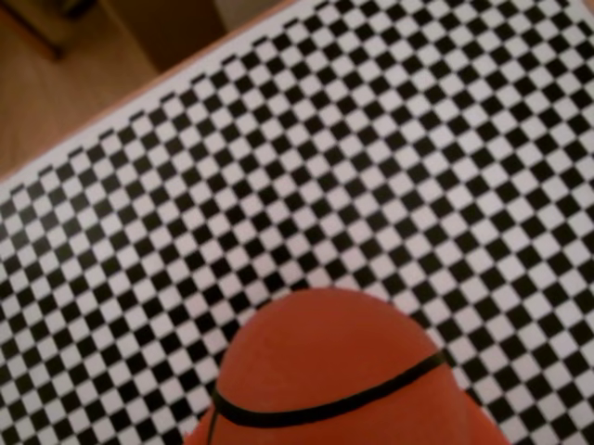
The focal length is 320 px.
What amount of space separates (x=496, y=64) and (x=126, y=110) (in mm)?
131

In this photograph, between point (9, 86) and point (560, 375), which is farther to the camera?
point (9, 86)

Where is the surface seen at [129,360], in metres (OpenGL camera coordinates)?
(-0.056, -0.045, -0.109)

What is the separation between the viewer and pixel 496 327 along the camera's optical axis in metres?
0.102

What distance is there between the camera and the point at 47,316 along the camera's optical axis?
0.112 meters

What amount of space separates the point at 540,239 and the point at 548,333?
0.030 m

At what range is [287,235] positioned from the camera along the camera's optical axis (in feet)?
0.358

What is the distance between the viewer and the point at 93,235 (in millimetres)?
114

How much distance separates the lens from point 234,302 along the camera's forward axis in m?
0.108

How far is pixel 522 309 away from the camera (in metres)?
0.102

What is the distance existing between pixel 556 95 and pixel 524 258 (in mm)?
56

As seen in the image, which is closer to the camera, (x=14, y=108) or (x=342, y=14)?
(x=342, y=14)

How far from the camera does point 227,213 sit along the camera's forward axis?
0.365 ft

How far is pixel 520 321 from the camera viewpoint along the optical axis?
0.334 feet

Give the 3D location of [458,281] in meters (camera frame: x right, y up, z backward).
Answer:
(0.052, -0.018, -0.104)

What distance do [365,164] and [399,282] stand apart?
4.1cm

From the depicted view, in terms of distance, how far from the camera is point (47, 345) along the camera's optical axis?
0.365ft

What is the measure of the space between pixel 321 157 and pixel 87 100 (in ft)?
2.687

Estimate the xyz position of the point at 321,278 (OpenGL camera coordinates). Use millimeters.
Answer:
(9, -17, -107)

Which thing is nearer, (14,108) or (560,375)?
(560,375)
